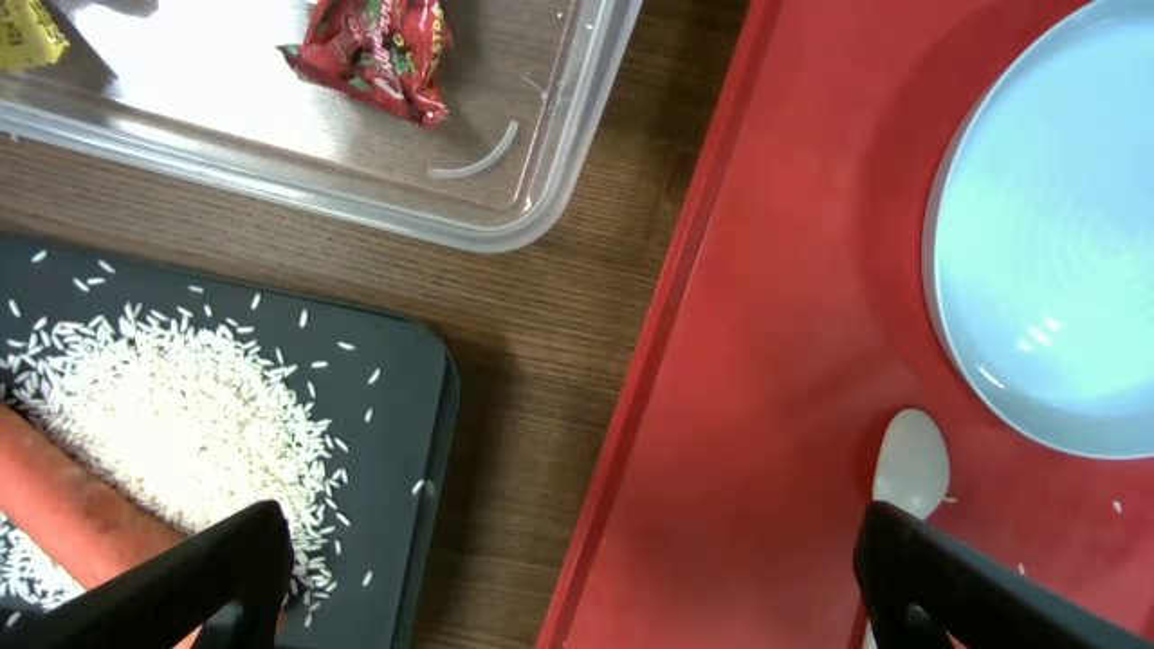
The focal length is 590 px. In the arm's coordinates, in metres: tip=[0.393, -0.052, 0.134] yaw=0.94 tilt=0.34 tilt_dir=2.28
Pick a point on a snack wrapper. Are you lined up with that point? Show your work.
Snack wrapper: pixel (33, 44)
Spot straight below the gripper: (547, 364)
Offset right in the image ≈ -0.170 m
Offset up in the image ≈ 0.112 m
Image right, in the arm's axes = (cos(yaw), sin(yaw)) = (cos(0.94), sin(0.94)) = (0.590, 0.808)
Image up, in the arm's axes = (-sin(yaw), cos(yaw)) = (-0.808, 0.590)
Move = offset right × image right + offset up × image up = -0.170 × (0.590, 0.808) + 0.112 × (-0.808, 0.590) = (-0.191, -0.071) m
Goal = tip + move = (0.393, -0.052) + (-0.191, -0.071) = (0.202, -0.123) m
Length of the move = √((-0.191)² + (-0.071)²) = 0.204 m
Lined up (within 0.02 m)? 0.204 ≥ 0.02, so no
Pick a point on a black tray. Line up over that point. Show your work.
Black tray: pixel (399, 444)
Spot straight below the gripper: (547, 364)
Offset right in the image ≈ -0.059 m
Offset up in the image ≈ -0.032 m
Image right, in the arm's axes = (cos(yaw), sin(yaw)) = (cos(0.94), sin(0.94)) = (0.590, 0.808)
Image up, in the arm's axes = (-sin(yaw), cos(yaw)) = (-0.808, 0.590)
Move = offset right × image right + offset up × image up = -0.059 × (0.590, 0.808) + (-0.032) × (-0.808, 0.590) = (-0.009, -0.067) m
Goal = tip + move = (0.393, -0.052) + (-0.009, -0.067) = (0.384, -0.119) m
Length of the move = √((-0.009)² + (-0.067)²) = 0.068 m
Lined up to begin with (within 0.02 m)? 0.068 ≥ 0.02, so no
